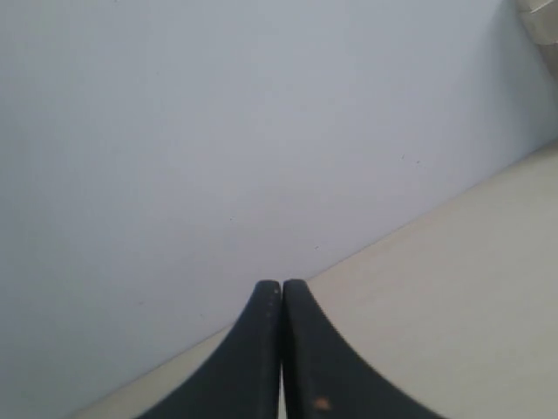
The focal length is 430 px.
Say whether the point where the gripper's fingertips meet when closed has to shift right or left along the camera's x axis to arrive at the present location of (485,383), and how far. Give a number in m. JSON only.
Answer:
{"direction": "right", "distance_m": 0.175}

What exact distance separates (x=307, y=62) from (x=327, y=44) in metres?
0.036

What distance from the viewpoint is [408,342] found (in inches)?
18.47

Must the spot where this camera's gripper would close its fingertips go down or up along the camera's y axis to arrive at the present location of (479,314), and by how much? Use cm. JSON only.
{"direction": "down", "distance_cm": 8.9}

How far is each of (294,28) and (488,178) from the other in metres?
0.363

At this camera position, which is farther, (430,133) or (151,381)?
(151,381)

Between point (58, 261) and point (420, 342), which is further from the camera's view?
point (58, 261)

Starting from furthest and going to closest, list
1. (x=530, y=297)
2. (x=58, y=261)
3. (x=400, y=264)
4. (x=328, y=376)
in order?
(x=58, y=261) > (x=400, y=264) > (x=530, y=297) > (x=328, y=376)

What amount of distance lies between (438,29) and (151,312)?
63.5 centimetres

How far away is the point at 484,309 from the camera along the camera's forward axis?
44.4cm

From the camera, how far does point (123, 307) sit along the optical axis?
75.1cm

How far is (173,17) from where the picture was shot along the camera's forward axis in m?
0.584

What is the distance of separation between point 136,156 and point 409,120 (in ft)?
1.350

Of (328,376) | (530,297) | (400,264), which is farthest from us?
(400,264)

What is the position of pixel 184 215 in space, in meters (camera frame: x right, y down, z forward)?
(-0.150, 0.034, 0.690)

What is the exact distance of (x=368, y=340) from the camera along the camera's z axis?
51.3 cm

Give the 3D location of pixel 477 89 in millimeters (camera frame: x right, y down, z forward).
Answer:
(281, -147, 609)

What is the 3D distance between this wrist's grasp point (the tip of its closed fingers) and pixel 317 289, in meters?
0.595

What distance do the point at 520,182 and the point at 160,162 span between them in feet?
1.721

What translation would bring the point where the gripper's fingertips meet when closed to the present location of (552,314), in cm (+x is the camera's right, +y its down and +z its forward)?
(24.4, 7.4, 26.8)

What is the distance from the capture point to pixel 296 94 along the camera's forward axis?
0.620 meters

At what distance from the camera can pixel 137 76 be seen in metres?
0.615

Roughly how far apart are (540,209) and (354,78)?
11.50 inches

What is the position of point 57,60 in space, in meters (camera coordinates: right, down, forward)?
(-0.305, -0.184, 0.600)

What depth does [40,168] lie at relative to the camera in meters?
0.667

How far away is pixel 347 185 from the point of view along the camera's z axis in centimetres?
66.4

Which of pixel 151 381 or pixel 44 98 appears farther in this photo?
pixel 151 381
